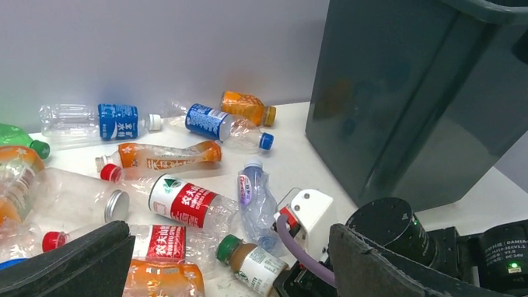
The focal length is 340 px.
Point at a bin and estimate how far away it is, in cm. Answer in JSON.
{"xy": [444, 71], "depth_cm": 36.5}
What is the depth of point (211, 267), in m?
0.470
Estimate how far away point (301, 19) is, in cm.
66.4
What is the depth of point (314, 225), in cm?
31.9
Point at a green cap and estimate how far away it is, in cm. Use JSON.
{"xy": [229, 244], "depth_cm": 45.7}
